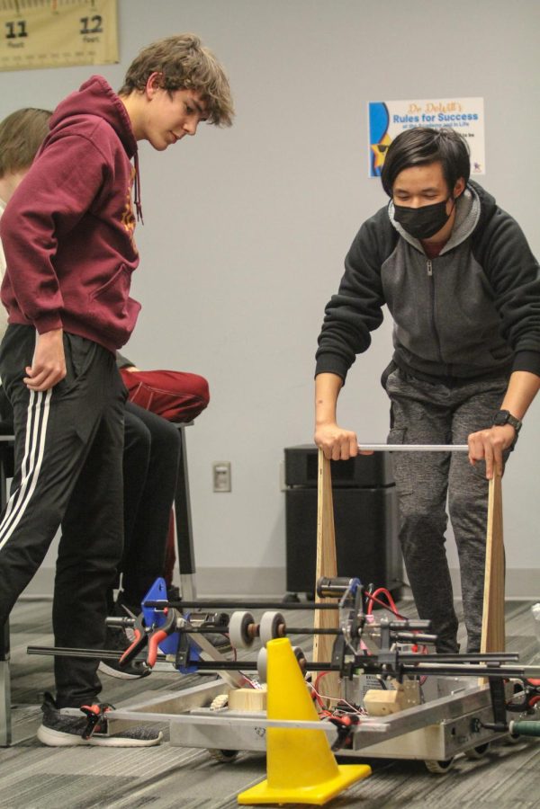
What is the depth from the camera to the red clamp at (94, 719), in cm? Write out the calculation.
Opposite edges: (95, 703), (95, 737)
Actual span across the view ≈ 6.2 cm
Span in pixels = 737 - 703 = 34 px
Focal length ≈ 2290 px
Depth = focal length * actual span / span in pixels = 2290 * 6.2 / 34 = 417.6 cm
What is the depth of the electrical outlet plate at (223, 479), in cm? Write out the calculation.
Opposite edges: (221, 462), (222, 493)
Actual span across the view ≈ 12.7 cm
Span in pixels = sqrt((222 - 221)^2 + (493 - 462)^2) = 31 px
Depth = focal length * actual span / span in pixels = 2290 * 12.7 / 31 = 938.2 cm
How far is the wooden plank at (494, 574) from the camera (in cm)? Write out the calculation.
Opposite edges: (494, 474), (494, 653)
Actual span across the view ≈ 32.3 cm
Span in pixels = 653 - 474 = 179 px
Depth = focal length * actual span / span in pixels = 2290 * 32.3 / 179 = 413.2 cm
